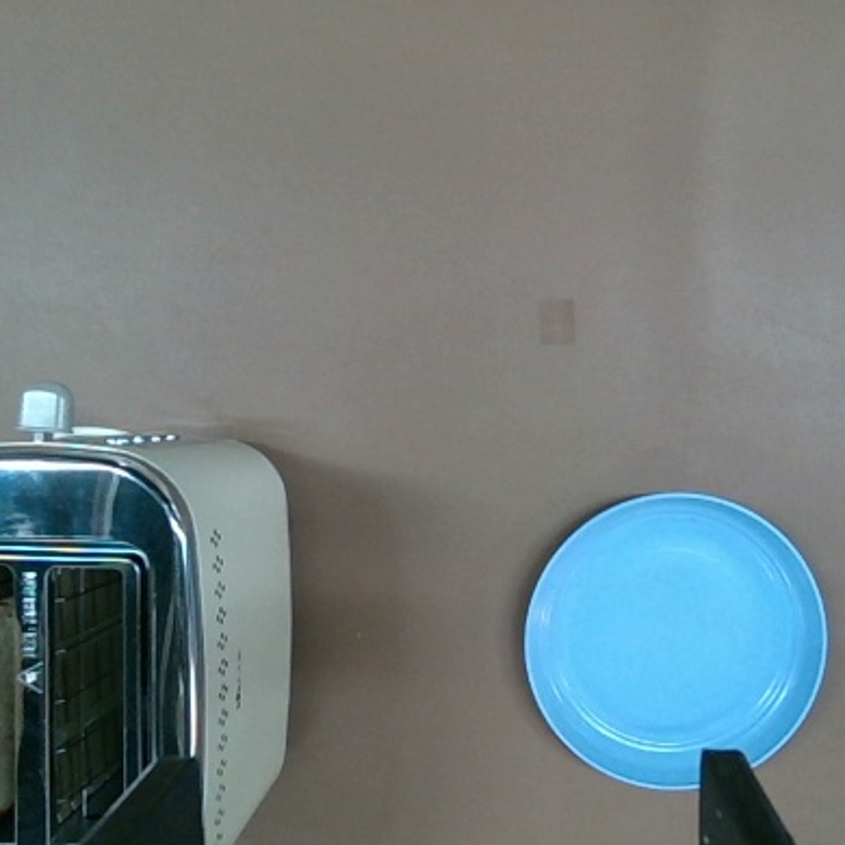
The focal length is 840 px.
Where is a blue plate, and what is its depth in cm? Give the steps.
Location: (679, 614)
Edges: (525, 641), (826, 641)
Size in the image = 826 − 525 = 301 px
Real size ≈ 19.9 cm
Distance from the camera = focal length × real size ÷ size in the image = 840 × 19.9 ÷ 301 = 55.5 cm
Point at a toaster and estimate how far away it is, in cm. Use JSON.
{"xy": [135, 551], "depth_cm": 38.9}
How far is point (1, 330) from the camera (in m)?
0.566
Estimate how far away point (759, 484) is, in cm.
56.9
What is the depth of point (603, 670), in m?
0.569
